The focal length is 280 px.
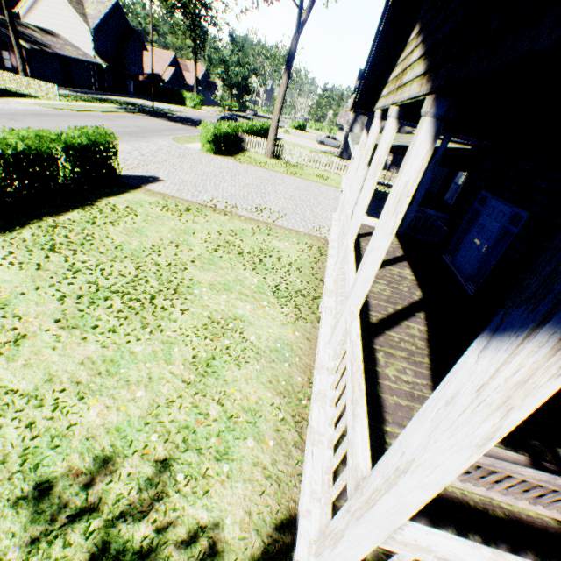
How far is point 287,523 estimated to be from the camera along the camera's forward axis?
3359mm

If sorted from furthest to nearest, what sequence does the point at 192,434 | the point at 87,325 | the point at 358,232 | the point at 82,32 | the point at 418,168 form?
the point at 82,32 → the point at 358,232 → the point at 87,325 → the point at 192,434 → the point at 418,168

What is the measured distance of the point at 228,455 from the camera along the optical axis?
385 cm

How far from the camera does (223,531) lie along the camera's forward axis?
3.18m

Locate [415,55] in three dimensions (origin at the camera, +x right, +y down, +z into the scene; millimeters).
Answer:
(1964, -3281, 4094)

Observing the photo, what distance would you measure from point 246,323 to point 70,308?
11.3ft

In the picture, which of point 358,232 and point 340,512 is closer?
point 340,512

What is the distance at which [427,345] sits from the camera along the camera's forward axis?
5195 mm

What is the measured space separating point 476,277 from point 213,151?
61.0 feet

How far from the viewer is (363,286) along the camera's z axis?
12.1 feet

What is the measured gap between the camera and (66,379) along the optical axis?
425 cm

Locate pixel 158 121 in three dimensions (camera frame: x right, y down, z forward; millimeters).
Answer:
(-12520, -16289, 28719)

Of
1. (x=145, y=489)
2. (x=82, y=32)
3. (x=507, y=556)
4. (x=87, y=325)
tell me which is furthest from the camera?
(x=82, y=32)

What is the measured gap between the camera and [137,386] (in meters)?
4.41

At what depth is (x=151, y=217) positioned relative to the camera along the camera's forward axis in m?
9.55

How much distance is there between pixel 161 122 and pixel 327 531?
34.5m

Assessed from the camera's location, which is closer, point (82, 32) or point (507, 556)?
point (507, 556)

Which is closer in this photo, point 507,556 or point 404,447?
point 404,447

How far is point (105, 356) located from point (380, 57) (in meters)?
8.68

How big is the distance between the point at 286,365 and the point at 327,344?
1318 mm

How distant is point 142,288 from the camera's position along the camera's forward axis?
20.9 ft

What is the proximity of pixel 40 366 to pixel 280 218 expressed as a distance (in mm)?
9604

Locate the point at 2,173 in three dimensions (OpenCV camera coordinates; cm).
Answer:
(-762, -292, 768)
